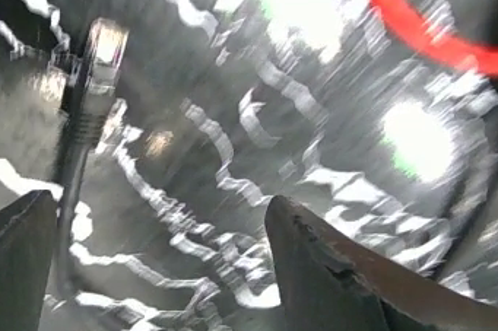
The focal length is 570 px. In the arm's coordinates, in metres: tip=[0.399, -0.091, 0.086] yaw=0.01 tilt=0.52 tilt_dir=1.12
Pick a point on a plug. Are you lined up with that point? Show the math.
Plug: at (102, 60)
Spot straight below the gripper: (116, 113)
Error right in the image ~ -0.005 m
Error up in the image ~ 0.021 m
Image right, in the arm's axes = (cos(yaw), sin(yaw)) = (cos(0.01), sin(0.01)) = (1.000, 0.010)
Image up, in the arm's axes = (-sin(yaw), cos(yaw)) = (-0.010, 1.000)
Move = error right * image right + error up * image up = -0.005 * (1.000, 0.010) + 0.021 * (-0.010, 1.000) = (-0.005, 0.021) m
Goal = tip + move = (0.399, -0.091) + (-0.005, 0.021) = (0.394, -0.070) m
Distance to move = sqrt((-0.005)**2 + 0.021**2) = 0.022 m
Lined up (within 0.02 m)? 0.022 >= 0.02, so no
